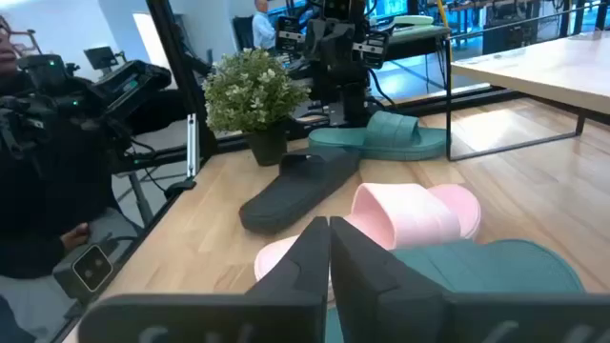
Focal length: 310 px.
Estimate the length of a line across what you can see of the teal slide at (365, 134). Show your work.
Actual size ≈ 24.2 cm
Edges: (312, 132), (445, 138)
Size in the image = √((445 - 312)² + (138 - 132)²) = 133 px
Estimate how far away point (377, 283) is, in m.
0.06
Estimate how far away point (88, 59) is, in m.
3.40
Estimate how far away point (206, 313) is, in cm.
3.5
